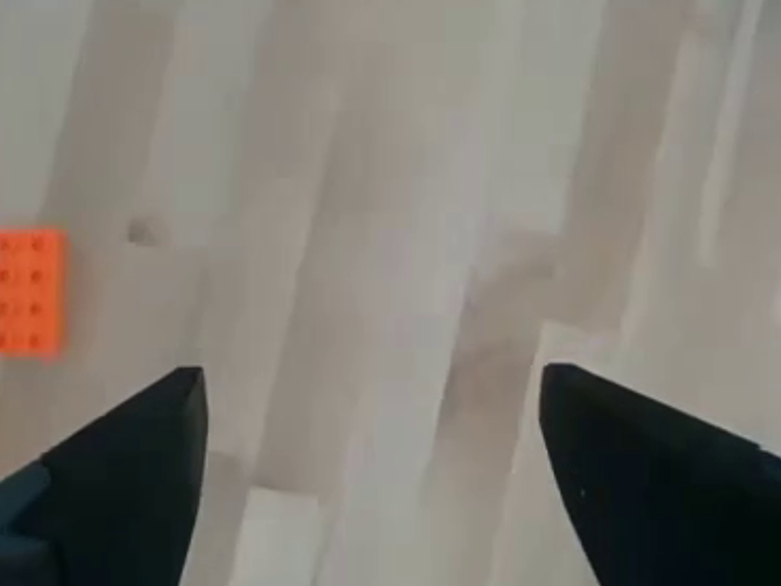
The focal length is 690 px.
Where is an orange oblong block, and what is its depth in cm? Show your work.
Position in the image: (28, 255)
Edge pixels: (28, 230), (28, 355)
Size in pixels = 355 - 230 = 125 px
Physical size ~ 6.3 cm
Depth = focal length * physical size / size in pixels = 690 * 6.3 / 125 = 34.8 cm
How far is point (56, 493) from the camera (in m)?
0.065
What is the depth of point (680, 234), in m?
0.402
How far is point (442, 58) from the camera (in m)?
0.388
